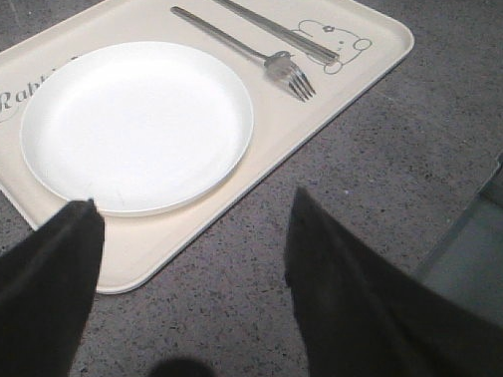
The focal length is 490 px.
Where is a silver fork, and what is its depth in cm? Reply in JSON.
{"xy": [284, 71], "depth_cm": 43.6}
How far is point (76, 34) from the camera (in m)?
0.494
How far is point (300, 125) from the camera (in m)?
0.404
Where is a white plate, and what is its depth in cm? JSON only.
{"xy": [139, 126], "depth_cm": 40.3}
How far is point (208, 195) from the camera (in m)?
0.356
